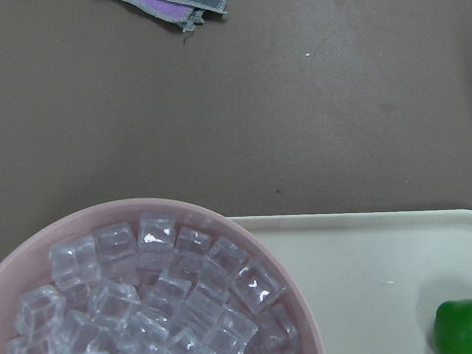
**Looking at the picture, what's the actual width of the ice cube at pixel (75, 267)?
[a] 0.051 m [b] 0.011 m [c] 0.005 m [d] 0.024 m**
[d] 0.024 m

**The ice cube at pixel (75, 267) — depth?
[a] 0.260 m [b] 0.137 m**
[a] 0.260 m

